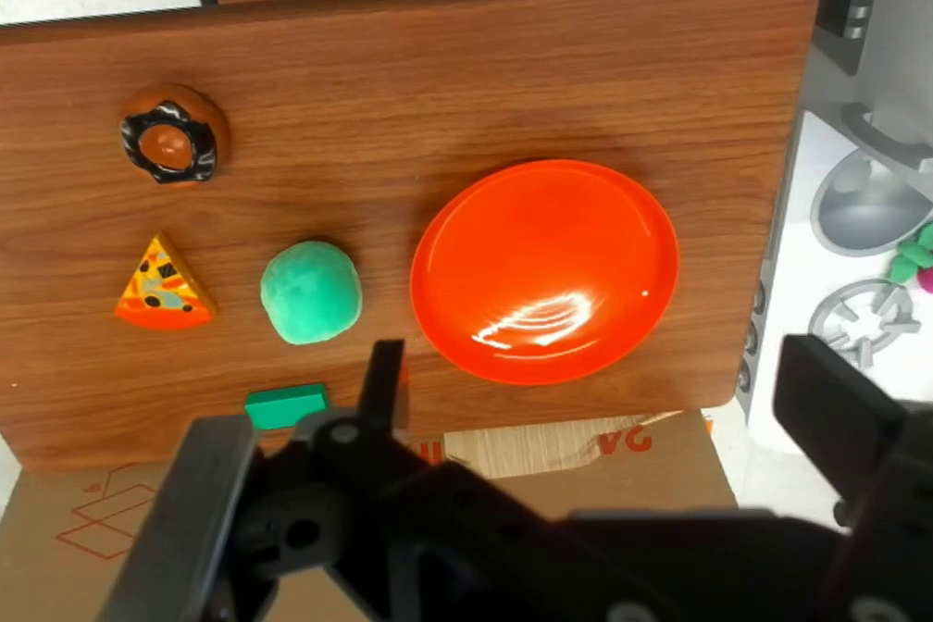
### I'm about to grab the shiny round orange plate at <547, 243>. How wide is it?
My estimate is 0.184 m.

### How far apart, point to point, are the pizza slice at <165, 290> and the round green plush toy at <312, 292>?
Just about 0.112 m.

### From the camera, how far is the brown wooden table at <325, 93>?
Close to 0.396 m.

